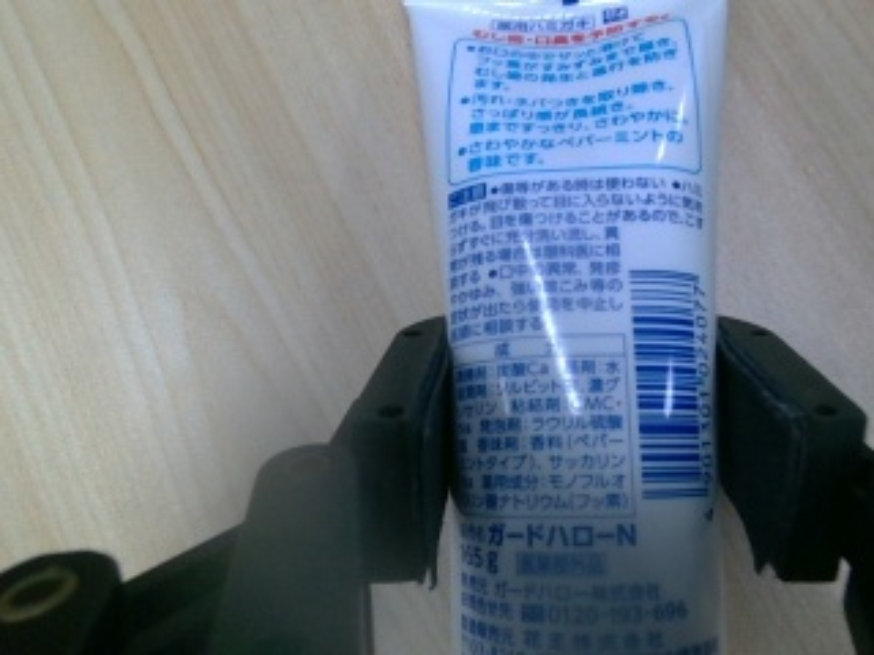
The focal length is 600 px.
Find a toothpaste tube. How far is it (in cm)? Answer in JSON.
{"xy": [572, 85], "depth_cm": 8.3}
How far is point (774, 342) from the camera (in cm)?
8.6
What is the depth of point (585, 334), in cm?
7.9
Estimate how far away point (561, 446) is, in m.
0.078
